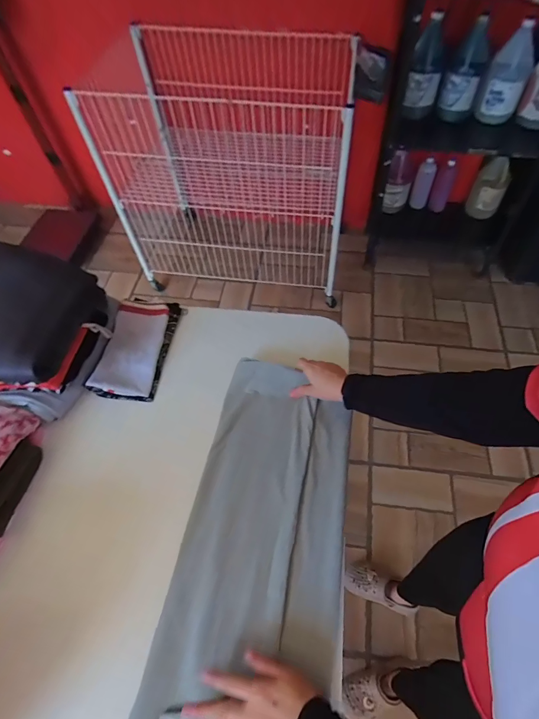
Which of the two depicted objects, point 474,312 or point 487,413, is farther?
point 474,312

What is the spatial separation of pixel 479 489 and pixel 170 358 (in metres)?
1.178

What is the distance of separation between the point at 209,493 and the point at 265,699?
0.260m

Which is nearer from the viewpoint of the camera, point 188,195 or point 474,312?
point 188,195

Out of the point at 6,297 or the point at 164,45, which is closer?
the point at 6,297

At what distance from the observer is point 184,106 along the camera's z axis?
132.2 centimetres

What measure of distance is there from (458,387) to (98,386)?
1.897ft

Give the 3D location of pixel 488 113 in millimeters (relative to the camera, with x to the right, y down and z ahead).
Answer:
(938, -1008, 1559)

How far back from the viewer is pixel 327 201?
1467mm

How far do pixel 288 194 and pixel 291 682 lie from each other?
57.83 inches

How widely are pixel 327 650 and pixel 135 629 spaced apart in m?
0.342

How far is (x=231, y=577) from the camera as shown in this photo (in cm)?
47.0

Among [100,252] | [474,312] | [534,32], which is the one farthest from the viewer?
[100,252]

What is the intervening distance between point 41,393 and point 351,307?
1415 mm

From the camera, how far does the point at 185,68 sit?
159.7cm

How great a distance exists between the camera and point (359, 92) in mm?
1375

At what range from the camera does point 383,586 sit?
0.961m

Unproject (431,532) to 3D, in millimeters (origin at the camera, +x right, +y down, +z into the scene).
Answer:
(566, 610, 1103)

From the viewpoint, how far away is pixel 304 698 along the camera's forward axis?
0.341 m

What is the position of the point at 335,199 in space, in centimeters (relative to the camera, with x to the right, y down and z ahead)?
(28.1, -61.3, 148.3)

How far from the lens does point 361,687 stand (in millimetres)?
830

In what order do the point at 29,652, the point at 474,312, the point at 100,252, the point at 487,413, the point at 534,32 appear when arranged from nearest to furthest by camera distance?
the point at 487,413 < the point at 29,652 < the point at 534,32 < the point at 474,312 < the point at 100,252

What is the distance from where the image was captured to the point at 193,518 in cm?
50.5
